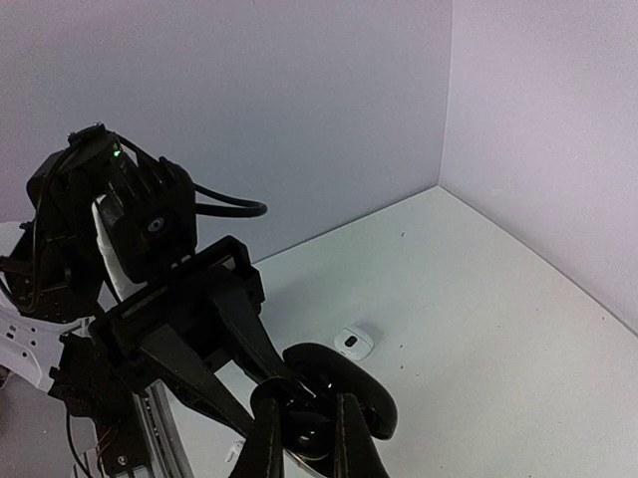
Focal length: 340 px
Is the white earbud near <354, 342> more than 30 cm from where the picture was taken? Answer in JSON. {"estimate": true}
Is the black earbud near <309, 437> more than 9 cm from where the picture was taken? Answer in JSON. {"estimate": false}
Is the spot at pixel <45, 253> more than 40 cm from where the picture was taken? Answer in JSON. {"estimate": false}
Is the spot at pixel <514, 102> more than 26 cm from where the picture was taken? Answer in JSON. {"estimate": true}
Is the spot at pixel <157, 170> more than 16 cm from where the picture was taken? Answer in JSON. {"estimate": false}
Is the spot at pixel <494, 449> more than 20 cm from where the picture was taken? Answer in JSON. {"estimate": true}
